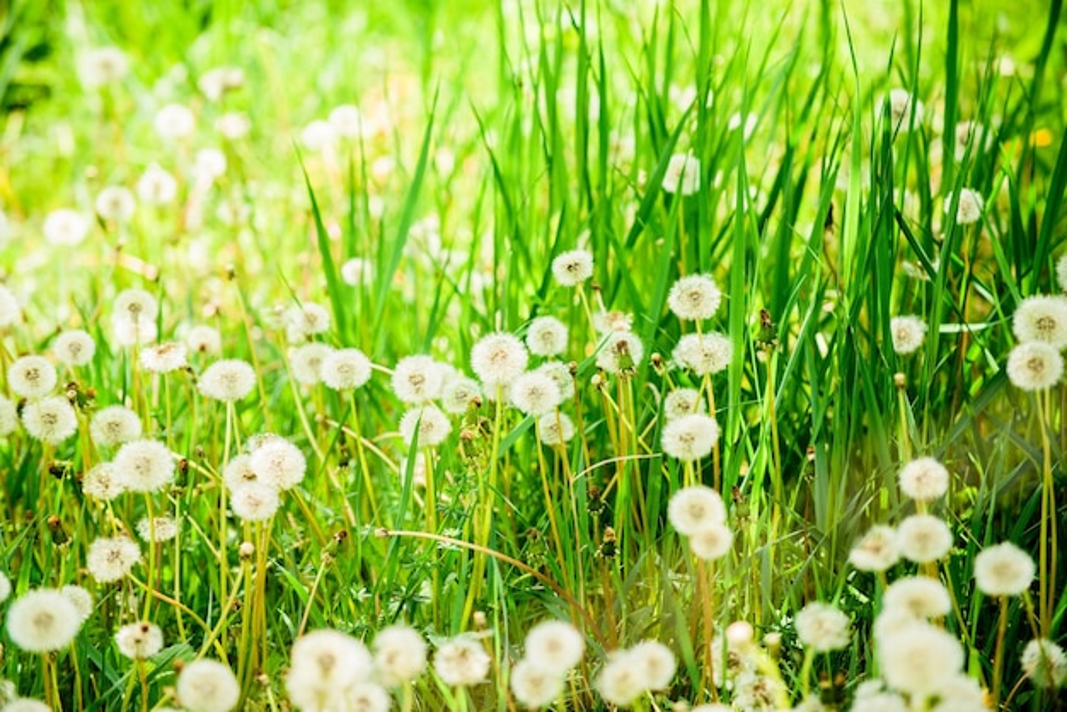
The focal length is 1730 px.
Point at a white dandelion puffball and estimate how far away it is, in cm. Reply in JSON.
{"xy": [399, 654], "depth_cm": 109.7}
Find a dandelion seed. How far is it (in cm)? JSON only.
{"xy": [919, 597], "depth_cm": 110.5}
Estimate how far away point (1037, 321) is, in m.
1.313
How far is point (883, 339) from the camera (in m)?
1.440
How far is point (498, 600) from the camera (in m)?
1.398
